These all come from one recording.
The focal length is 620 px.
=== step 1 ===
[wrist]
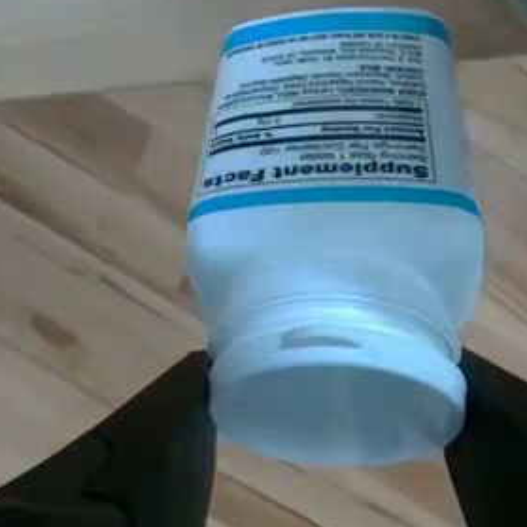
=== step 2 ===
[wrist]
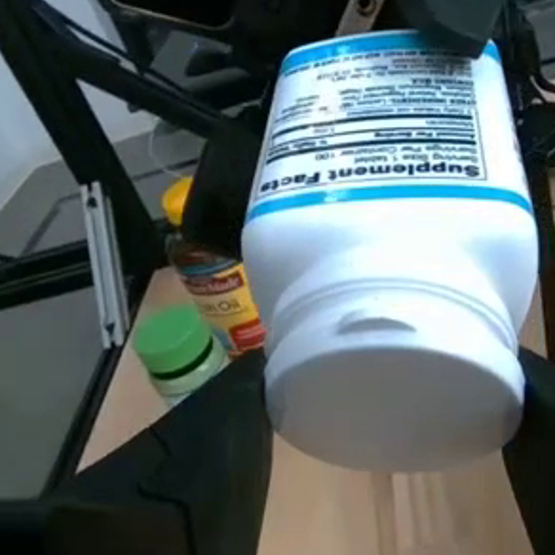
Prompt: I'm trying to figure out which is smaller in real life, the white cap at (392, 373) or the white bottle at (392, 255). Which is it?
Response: The white cap

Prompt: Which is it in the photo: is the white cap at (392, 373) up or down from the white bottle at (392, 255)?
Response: Down

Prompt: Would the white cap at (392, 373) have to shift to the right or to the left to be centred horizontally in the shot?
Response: Left

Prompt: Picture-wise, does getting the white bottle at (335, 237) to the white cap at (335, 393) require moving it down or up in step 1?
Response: Down

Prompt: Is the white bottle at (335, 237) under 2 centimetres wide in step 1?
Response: No

